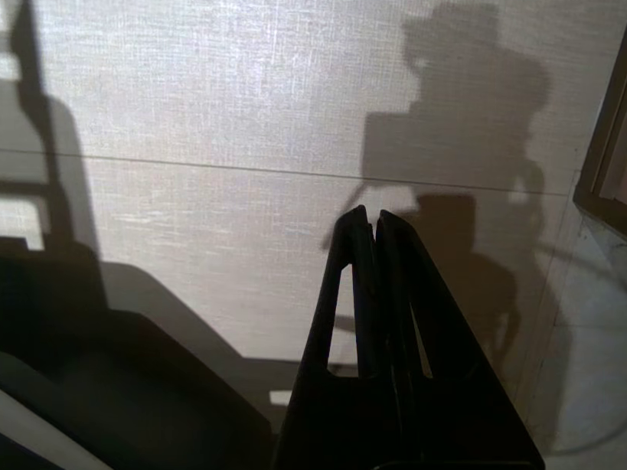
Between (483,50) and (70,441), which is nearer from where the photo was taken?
(70,441)

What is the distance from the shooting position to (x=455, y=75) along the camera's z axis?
39.2cm

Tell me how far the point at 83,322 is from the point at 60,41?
0.851ft

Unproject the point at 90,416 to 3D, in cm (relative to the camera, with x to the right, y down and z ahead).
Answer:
(-14.3, 11.7, 32.7)

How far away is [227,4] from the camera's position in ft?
1.268

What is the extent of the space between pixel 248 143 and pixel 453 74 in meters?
0.176

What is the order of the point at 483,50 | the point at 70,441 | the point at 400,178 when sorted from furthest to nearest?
the point at 400,178, the point at 483,50, the point at 70,441

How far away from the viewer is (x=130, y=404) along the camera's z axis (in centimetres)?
43.8

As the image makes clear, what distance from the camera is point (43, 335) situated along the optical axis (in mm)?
495

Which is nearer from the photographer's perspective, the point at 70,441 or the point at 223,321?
the point at 70,441

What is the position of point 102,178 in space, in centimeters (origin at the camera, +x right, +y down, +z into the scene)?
(-18.3, -4.9, 44.6)

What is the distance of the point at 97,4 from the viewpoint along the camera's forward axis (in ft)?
1.290

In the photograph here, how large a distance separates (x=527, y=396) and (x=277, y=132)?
361 mm

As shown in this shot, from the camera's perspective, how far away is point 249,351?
50.1 cm

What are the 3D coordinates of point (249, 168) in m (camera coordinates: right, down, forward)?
(-0.053, -0.057, 0.433)

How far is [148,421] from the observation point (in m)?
0.432

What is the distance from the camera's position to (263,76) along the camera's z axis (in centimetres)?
40.4

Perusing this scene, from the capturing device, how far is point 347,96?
1.328 feet

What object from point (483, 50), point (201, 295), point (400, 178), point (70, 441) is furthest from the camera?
point (201, 295)

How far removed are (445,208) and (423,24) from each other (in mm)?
150

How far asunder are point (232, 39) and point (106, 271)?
24.3 centimetres

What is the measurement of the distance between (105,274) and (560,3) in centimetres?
45.1
